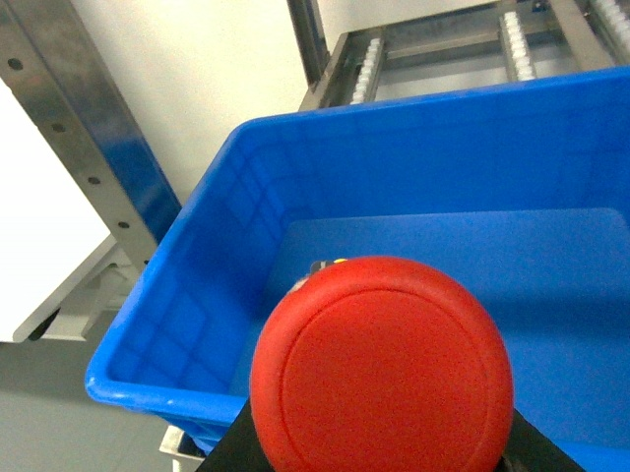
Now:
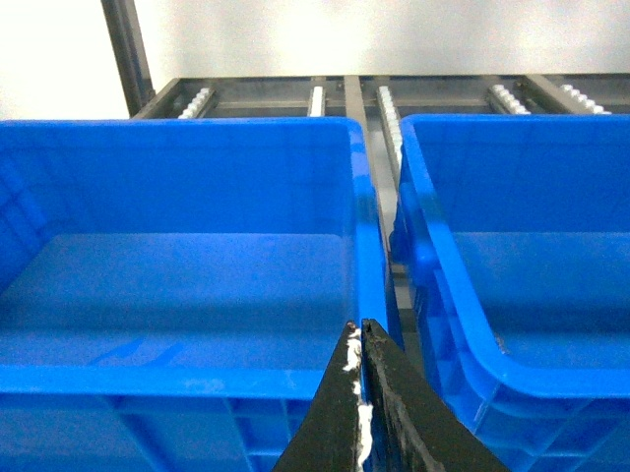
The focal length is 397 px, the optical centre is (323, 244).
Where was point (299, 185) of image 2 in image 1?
[577, 153]
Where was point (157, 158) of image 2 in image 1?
[406, 140]
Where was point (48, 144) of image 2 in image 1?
[295, 137]
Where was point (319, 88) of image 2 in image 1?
[512, 14]
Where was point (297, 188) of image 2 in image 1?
[573, 157]
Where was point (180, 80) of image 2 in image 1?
[349, 34]
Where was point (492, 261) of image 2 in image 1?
out of view
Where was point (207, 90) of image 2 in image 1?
[377, 41]
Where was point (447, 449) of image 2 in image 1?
on the gripper
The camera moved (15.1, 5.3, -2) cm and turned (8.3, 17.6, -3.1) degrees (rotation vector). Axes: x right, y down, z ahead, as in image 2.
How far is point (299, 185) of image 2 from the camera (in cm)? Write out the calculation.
Same point in image 1: (577, 153)
Lens distortion: small
Without the rotation = (577, 153) rotated by (-8.3, -17.6, 3.1) degrees = (429, 229)
Disparity in x = 429 - 299 = 130 px
Pixels from centre = 429 - 323 = 106 px
Depth = (focal length · move right - pixels from centre · move ahead) / disparity = (397 · 15.1 - 106 · (-2)) / 130 = (5994.7 - (-212)) / 130 = 6206.7 / 130 = 47.7 cm
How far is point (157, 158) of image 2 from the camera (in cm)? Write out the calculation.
Same point in image 1: (406, 140)
Lens distortion: small
Without the rotation = (406, 140) rotated by (-8.3, -17.6, 3.1) degrees = (286, 202)
Disparity in x = 286 - 157 = 129 px
Pixels from centre = 286 - 323 = -37 px
Depth = (focal length · move right - pixels from centre · move ahead) / disparity = (397 · 15.1 - (-37) · (-2)) / 129 = (5994.7 - 74) / 129 = 5920.7 / 129 = 45.9 cm
